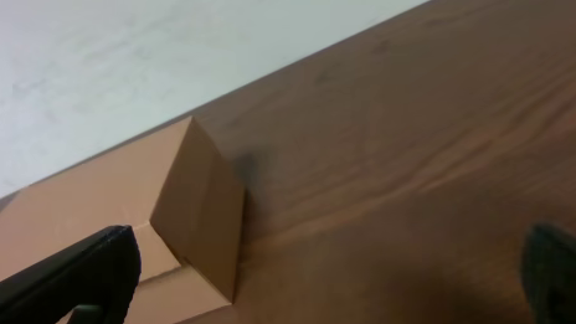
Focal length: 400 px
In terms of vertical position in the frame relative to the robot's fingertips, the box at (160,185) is further up.
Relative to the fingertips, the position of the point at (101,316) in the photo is lower.
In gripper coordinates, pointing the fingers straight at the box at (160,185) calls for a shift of 11.9 centimetres left and 9.8 centimetres down.
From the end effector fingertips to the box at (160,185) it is 22.5 centimetres.
